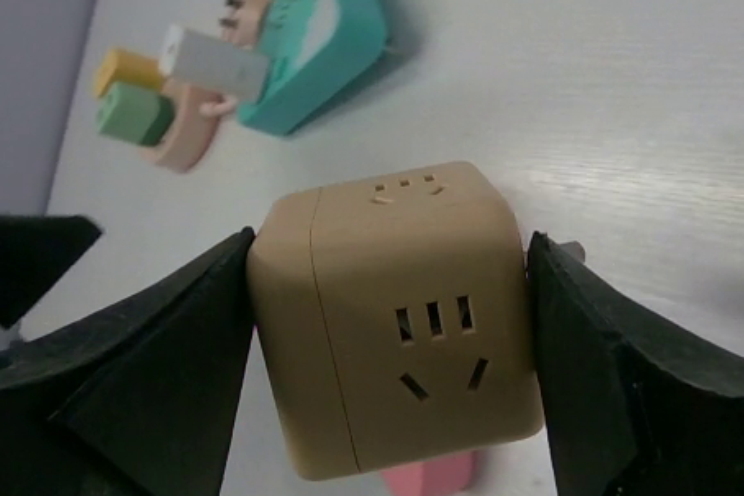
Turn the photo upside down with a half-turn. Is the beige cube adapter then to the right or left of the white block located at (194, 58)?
left

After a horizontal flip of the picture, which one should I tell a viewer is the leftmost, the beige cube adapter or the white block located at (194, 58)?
the beige cube adapter

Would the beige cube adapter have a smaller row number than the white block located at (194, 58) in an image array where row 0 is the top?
no

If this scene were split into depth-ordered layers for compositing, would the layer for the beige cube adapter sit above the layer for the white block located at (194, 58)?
yes

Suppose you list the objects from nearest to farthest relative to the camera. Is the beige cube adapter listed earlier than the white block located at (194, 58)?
yes

